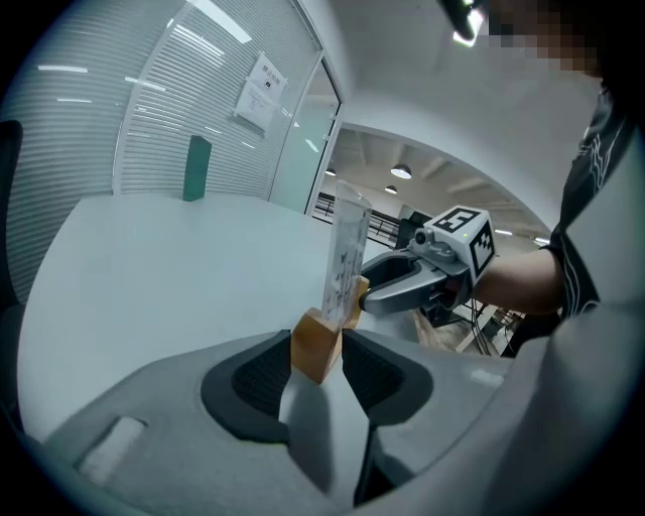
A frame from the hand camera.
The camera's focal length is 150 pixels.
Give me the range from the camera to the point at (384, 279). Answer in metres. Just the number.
0.224
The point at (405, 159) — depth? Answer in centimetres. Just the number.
342.6
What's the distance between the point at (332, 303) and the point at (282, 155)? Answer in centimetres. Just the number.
150.6
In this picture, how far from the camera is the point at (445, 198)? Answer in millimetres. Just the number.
3734
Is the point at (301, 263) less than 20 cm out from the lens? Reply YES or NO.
NO
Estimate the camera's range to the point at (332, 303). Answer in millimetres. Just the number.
110
